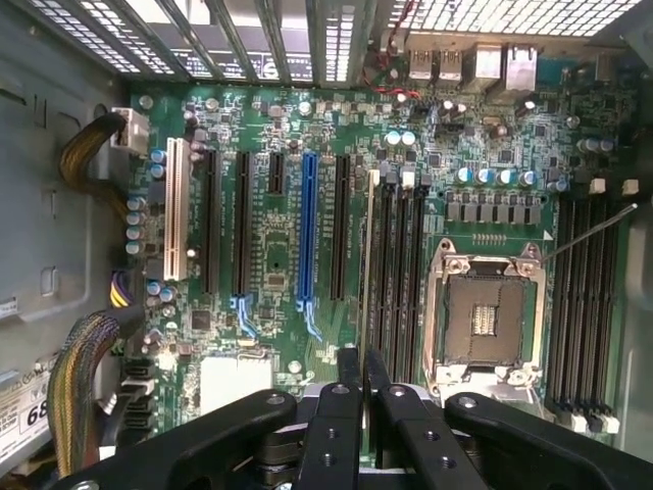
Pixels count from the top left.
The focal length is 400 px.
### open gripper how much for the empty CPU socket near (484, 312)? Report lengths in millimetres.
Probably around 48 millimetres.

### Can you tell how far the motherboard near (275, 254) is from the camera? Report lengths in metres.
The depth is 0.254 metres.

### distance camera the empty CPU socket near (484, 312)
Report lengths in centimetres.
About 25.6 centimetres from the camera.

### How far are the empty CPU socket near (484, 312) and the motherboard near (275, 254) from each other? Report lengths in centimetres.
Roughly 13.8 centimetres in a straight line.

